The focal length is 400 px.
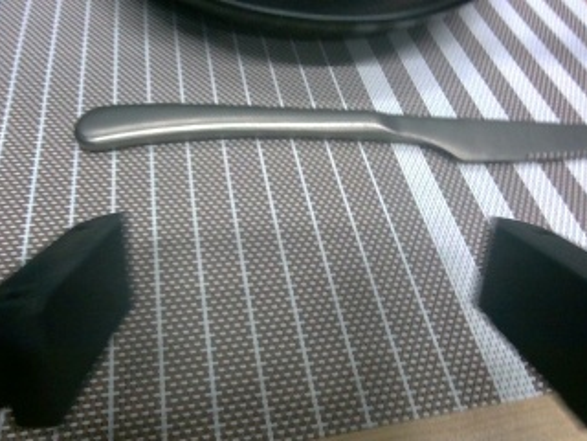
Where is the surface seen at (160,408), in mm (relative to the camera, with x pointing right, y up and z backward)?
(-34, -47, -98)

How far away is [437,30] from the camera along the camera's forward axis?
201 mm

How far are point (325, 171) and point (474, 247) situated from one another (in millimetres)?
56

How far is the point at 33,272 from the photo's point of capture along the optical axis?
0.065 m

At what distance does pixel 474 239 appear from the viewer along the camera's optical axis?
138 mm

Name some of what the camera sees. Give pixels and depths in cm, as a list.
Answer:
- steel knife [320,129]: 15.0 cm

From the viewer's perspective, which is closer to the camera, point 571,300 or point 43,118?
point 571,300

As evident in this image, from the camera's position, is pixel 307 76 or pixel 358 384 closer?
pixel 358 384

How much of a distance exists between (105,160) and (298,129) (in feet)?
0.230

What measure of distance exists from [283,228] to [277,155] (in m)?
0.031

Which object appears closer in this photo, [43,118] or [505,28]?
[43,118]

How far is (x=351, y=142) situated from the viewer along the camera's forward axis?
6.07 inches

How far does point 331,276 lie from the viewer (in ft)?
0.406

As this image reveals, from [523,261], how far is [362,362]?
0.168ft

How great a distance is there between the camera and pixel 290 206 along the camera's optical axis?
0.135m

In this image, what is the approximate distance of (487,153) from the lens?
0.518 feet

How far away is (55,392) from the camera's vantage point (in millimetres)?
60

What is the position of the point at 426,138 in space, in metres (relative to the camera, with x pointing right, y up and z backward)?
(0.051, 0.031, -0.157)
